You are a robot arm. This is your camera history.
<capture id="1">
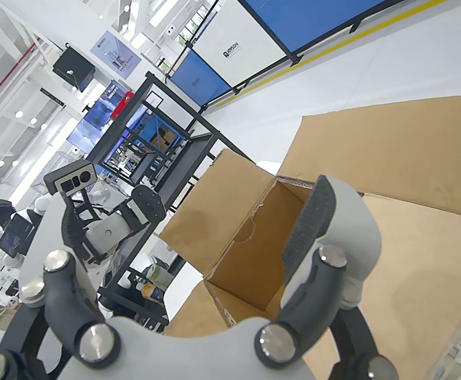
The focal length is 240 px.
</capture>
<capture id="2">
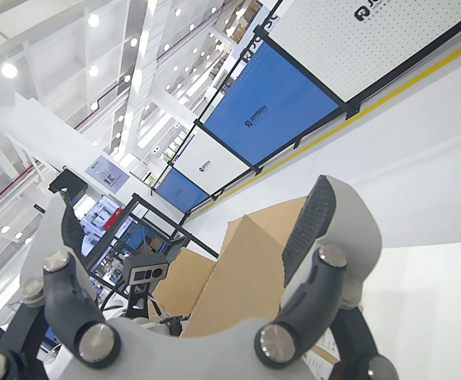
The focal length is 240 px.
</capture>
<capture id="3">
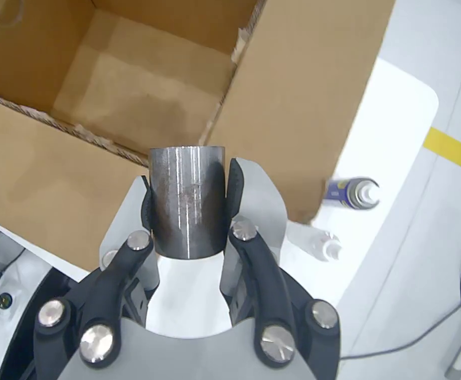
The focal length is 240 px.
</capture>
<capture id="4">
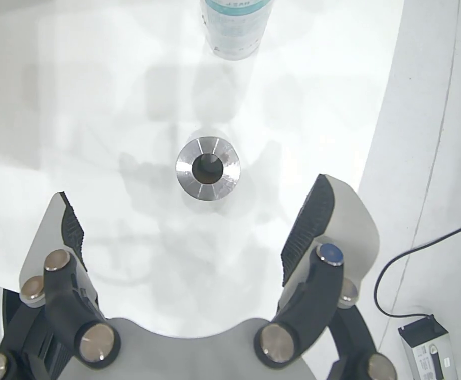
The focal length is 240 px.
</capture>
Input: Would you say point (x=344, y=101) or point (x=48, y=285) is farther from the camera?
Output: Point (x=344, y=101).
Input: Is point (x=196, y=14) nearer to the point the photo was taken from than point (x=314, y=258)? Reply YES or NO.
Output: NO.
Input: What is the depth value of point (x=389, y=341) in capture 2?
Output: 0.391 meters.
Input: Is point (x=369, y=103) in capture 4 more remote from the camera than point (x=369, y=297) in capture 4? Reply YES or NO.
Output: NO.
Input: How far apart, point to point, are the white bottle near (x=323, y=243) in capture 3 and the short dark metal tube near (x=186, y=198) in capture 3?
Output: 0.256 meters.
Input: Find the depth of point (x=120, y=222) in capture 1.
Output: 0.332 meters.
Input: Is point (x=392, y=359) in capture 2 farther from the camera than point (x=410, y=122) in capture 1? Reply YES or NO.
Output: YES.
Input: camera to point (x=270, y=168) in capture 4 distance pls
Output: 0.193 meters.
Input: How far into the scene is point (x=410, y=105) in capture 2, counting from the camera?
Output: 1.649 meters.
